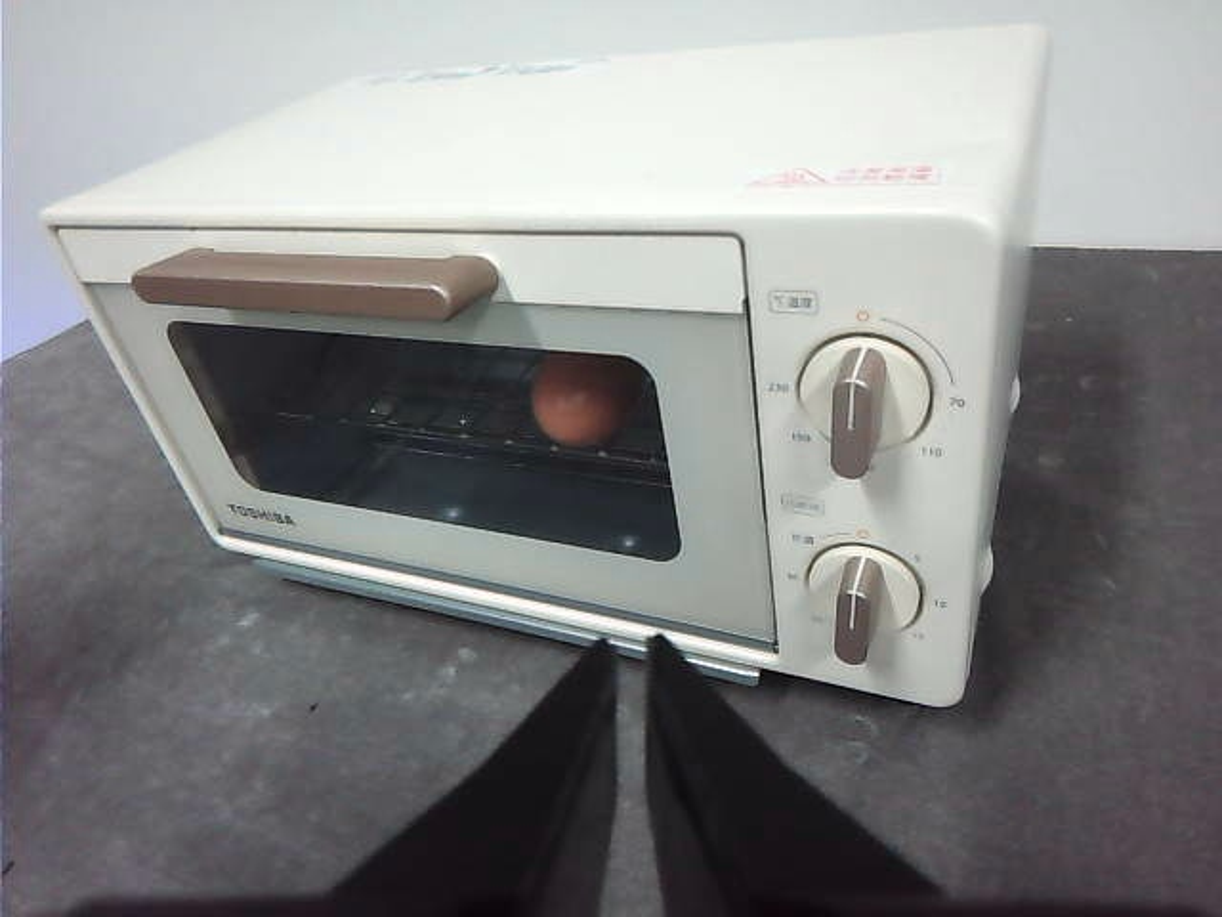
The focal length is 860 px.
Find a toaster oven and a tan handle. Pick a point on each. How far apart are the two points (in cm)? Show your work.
Toaster oven: pixel (625, 352), depth ≈ 27.1 cm
Tan handle: pixel (325, 285), depth ≈ 26.6 cm
Difference across the image ≈ 9.4 cm
Depth difference = 27.1 - 26.6 = 0.5 cm
Straight-line distance = √(difference across the image² + depth difference²) = √(9.4² + 0.5²) = 9.4 cm
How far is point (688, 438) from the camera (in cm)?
28.2
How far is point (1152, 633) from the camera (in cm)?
34.7
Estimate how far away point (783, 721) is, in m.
0.338
